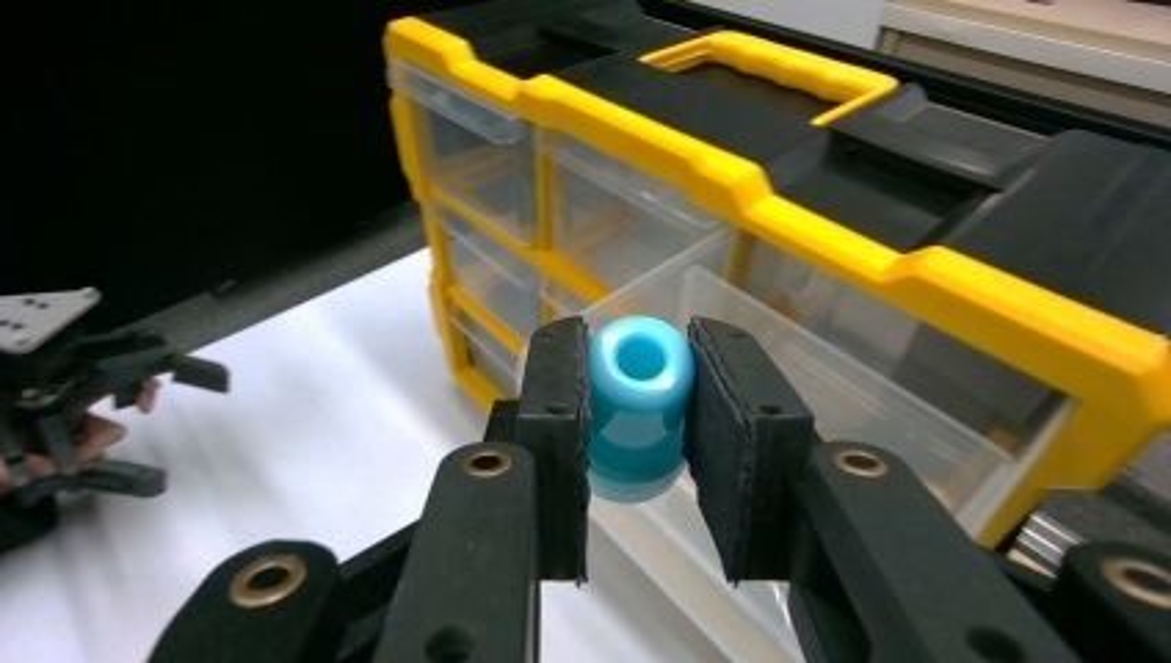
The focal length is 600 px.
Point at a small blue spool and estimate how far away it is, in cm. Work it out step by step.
Location: (639, 352)
Endpoints: (640, 319), (640, 498)
Span in the image = 498 - 319 = 179 px
Actual span: about 3.1 cm
Depth = focal length * actual span / span in the image = 600 * 3.1 / 179 = 10.4 cm
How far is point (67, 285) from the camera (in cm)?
124.6
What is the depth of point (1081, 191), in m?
0.21
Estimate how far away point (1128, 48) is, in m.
1.06
